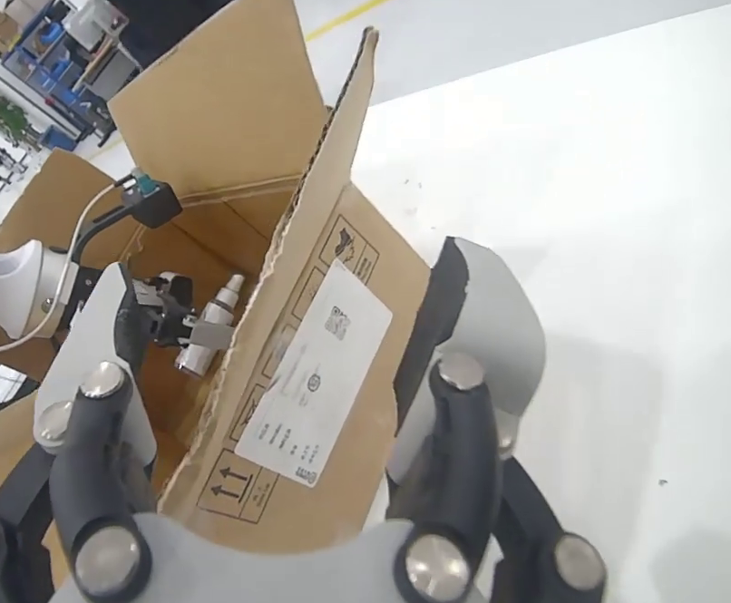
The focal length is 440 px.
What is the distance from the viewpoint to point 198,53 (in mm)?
285

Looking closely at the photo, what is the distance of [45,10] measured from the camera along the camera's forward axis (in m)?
3.908

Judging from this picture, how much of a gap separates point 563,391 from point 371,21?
2.353 metres

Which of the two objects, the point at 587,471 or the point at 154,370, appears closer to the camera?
the point at 587,471

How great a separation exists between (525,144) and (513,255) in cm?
12.0

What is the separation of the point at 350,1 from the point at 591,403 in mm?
2793

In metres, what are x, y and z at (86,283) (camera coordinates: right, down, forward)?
(-0.231, -0.013, 0.324)

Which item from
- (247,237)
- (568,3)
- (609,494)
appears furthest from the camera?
(568,3)

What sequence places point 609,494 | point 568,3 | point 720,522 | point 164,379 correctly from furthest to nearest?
point 568,3, point 164,379, point 609,494, point 720,522

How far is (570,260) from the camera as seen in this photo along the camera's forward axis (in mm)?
343

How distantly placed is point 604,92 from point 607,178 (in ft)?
0.311

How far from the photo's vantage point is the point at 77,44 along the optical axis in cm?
422.2

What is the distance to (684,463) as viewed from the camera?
0.257 metres

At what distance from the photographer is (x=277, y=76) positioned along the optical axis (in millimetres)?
256

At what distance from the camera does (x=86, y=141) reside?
502.7 cm

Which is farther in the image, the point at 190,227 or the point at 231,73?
the point at 190,227

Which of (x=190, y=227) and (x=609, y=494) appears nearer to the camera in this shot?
(x=609, y=494)

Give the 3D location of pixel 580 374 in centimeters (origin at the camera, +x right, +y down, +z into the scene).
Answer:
(13.5, 4.6, 30.5)

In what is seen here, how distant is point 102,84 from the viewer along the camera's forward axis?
4300 mm

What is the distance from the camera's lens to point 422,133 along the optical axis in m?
0.505

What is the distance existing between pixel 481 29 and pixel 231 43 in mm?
1656

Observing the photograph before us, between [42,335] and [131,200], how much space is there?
134mm

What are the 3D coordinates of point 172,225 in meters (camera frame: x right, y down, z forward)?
(-0.227, -0.087, 0.476)
